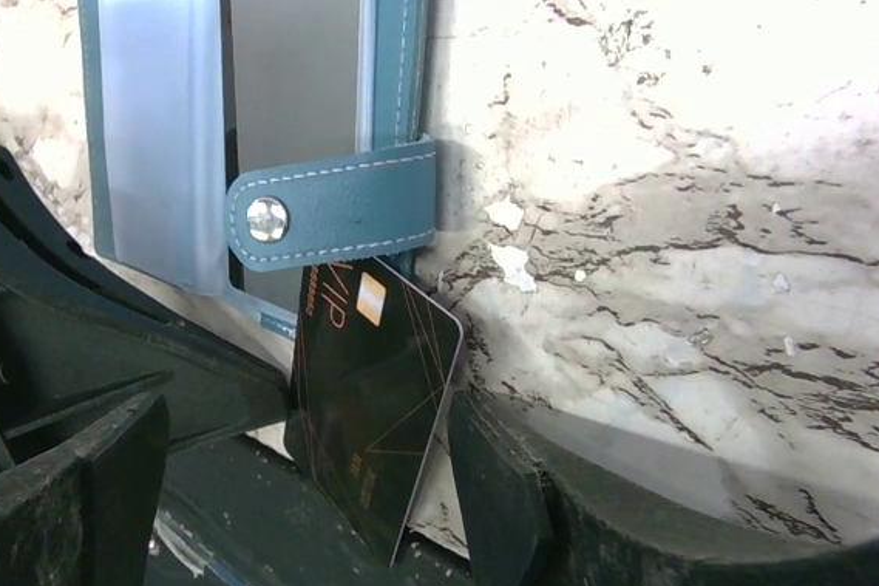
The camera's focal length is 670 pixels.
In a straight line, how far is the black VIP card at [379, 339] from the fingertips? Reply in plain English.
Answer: The black VIP card at [379, 339] sits 24 millimeters from the gripper's fingertips.
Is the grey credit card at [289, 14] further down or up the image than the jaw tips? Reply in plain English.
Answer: The grey credit card at [289, 14] is further up in the image.
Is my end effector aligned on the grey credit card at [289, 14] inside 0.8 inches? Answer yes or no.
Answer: no
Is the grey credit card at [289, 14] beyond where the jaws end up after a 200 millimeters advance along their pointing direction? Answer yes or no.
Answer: no
